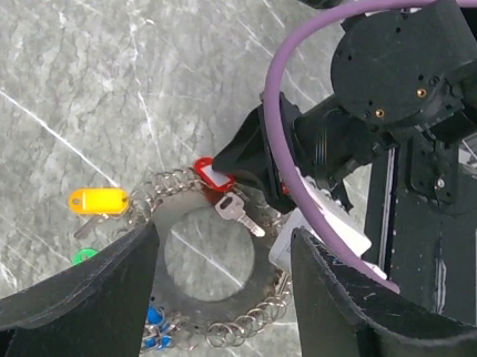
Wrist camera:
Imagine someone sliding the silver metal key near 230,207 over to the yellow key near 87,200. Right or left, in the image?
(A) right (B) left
B
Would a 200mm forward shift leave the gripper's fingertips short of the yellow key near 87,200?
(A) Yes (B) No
B
